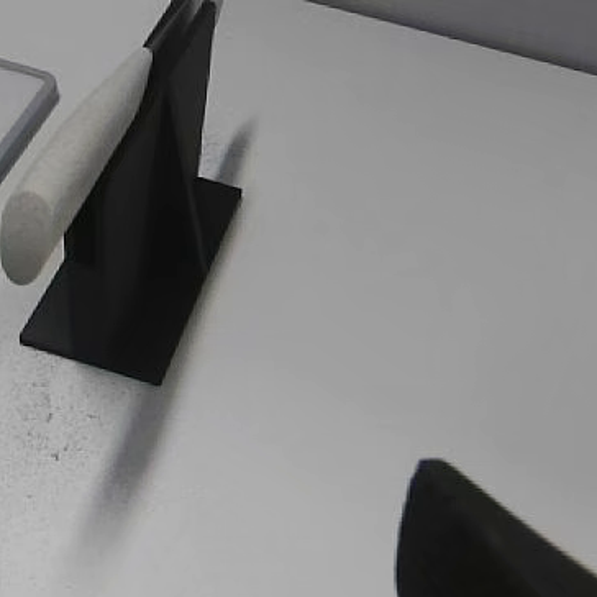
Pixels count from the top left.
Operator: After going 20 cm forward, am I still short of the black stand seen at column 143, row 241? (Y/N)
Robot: Y
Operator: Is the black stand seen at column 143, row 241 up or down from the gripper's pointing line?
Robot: down
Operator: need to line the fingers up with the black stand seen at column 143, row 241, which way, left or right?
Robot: left
